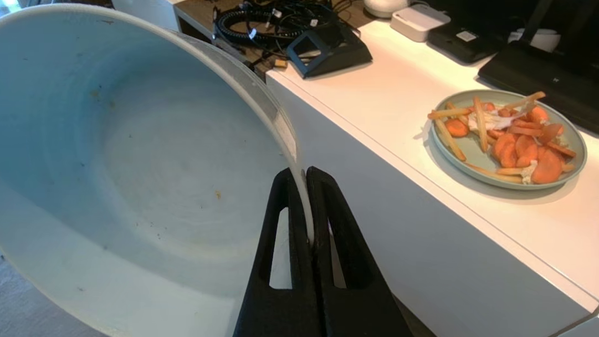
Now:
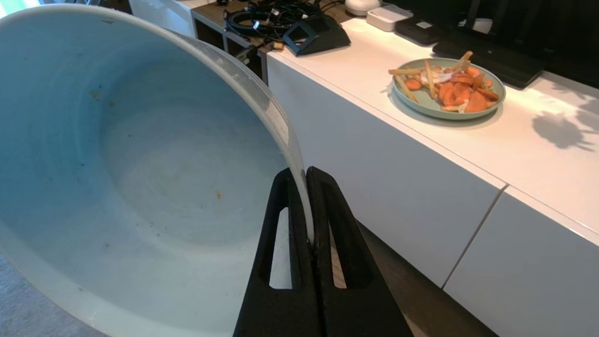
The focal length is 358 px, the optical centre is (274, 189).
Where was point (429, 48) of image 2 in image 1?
[473, 69]
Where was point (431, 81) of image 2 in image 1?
[482, 126]
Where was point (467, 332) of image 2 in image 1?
out of view
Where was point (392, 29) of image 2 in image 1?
[423, 39]
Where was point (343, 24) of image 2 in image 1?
[361, 29]
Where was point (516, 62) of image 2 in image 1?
[593, 98]
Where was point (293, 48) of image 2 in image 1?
[300, 66]
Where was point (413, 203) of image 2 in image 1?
[450, 285]
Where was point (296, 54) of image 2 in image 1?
[303, 75]
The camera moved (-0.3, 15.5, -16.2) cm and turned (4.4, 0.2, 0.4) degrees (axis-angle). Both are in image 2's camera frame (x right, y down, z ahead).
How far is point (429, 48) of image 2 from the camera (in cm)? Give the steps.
Match in image 1: (473, 69)
Lens distortion: small
With the camera's turn undone = (473, 69) rotated by (-4.4, -0.2, -0.4) degrees = (466, 98)
Disparity in y = 98 − 48 = 50 px
Pixels from centre = 98 − 189 = -91 px
Depth = (focal length × move down − pixels from centre × move ahead) ÷ disparity = (358 × 15.5 − (-91) × (-16.2)) ÷ 50 = (5549 − 1474.2) ÷ 50 = 4074.8 ÷ 50 = 81.5 cm
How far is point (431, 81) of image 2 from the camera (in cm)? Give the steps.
Match in image 1: (482, 126)
Lens distortion: small
With the camera's turn undone = (482, 126) rotated by (-4.4, -0.2, -0.4) degrees = (478, 153)
Disparity in y = 153 − 81 = 72 px
Pixels from centre = 153 − 189 = -36 px
Depth = (focal length × move down − pixels from centre × move ahead) ÷ disparity = (358 × 15.5 − (-36) × (-16.2)) ÷ 72 = (5549 − 583.2) ÷ 72 = 4965.8 ÷ 72 = 69.0 cm
